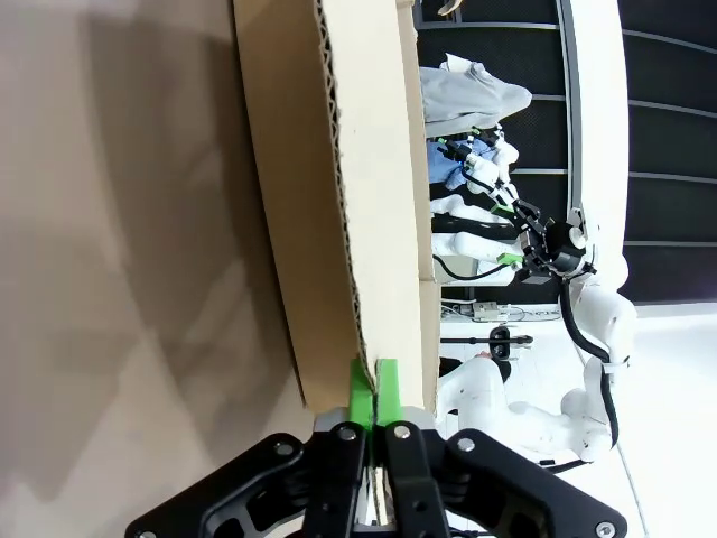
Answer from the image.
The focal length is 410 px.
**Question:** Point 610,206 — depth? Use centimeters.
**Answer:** 401.8 cm.

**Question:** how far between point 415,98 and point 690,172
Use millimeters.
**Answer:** 5144 mm.

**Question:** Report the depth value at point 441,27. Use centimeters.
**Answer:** 366.0 cm.

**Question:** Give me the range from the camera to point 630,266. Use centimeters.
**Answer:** 431.2 cm.

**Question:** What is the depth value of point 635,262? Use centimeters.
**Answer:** 427.8 cm.

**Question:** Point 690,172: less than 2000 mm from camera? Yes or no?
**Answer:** No.

